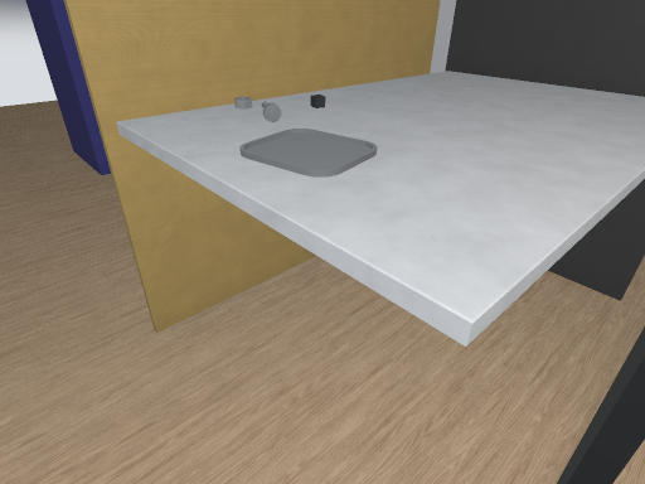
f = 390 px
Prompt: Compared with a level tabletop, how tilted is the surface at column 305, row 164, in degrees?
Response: About 5°

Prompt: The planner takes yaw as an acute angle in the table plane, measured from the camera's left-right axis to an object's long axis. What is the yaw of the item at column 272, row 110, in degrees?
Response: About 72°

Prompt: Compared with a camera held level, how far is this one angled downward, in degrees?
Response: About 31°

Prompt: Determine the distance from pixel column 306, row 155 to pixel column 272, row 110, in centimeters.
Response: About 23.8 centimetres

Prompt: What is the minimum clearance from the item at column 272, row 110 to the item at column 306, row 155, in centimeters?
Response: About 9.6 centimetres

